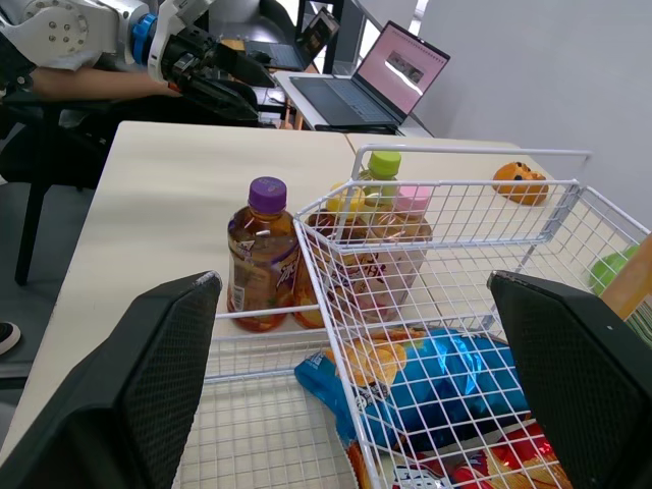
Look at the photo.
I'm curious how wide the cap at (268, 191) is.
2.8 cm.

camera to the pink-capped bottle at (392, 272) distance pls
34.2 cm.

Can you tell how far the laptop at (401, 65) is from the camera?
107.6 cm.

